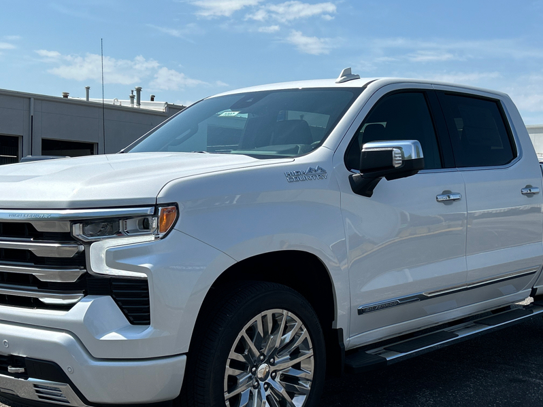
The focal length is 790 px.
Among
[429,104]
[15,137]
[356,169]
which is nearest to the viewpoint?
[356,169]

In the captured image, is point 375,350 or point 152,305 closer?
point 152,305

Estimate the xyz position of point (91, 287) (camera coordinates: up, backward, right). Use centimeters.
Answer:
(-36, -337, -76)

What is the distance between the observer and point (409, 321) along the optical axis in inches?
186

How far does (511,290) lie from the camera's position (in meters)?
5.65

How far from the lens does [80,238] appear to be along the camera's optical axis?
133 inches

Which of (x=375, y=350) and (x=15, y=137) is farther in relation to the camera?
(x=15, y=137)

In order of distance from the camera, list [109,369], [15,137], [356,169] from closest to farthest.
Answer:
[109,369] < [356,169] < [15,137]

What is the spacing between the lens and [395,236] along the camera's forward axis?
176 inches

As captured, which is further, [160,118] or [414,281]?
[160,118]

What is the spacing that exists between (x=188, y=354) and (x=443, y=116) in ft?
8.74

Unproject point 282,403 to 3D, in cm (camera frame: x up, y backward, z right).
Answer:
(-100, -389, 6)

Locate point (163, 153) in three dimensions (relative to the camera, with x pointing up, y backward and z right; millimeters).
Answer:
(286, -4641, -625)

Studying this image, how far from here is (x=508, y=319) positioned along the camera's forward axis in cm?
536

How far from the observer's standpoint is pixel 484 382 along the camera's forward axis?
17.3ft

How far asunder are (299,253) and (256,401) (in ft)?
2.57

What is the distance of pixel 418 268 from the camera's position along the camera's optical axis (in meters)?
4.64

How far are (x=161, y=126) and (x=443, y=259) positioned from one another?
2127 millimetres

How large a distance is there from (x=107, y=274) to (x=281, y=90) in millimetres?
2197

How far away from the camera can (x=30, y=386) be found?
3446 millimetres

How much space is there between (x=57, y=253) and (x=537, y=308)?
12.5ft

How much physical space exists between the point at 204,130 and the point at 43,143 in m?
39.1

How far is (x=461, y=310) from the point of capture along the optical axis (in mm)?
5133
